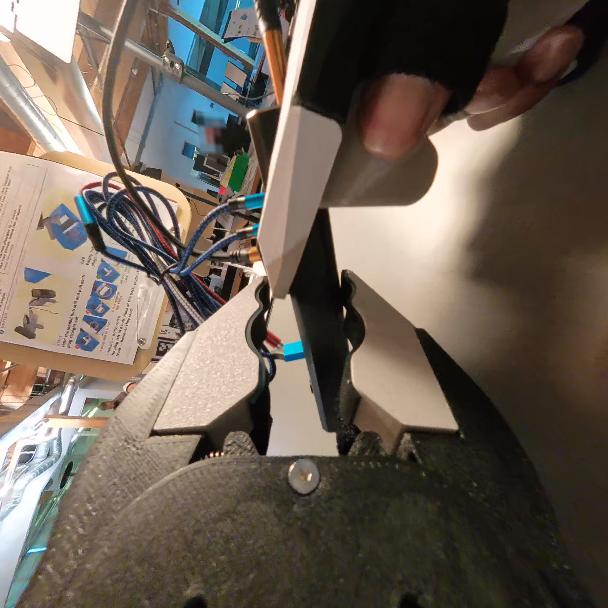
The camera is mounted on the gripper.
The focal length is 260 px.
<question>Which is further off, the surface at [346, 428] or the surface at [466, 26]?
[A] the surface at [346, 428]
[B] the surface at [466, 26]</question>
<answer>A</answer>
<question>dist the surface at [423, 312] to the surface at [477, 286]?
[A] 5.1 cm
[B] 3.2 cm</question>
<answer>B</answer>
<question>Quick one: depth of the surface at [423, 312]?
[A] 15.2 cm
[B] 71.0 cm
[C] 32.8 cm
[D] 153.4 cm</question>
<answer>A</answer>
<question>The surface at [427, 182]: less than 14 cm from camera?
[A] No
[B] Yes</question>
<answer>B</answer>
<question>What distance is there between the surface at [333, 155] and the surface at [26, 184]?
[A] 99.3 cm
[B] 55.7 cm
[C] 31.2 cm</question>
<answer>B</answer>
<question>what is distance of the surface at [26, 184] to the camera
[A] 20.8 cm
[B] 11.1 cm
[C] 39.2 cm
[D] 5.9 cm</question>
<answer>C</answer>
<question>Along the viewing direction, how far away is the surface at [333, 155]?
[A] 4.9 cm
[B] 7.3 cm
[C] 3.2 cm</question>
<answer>B</answer>
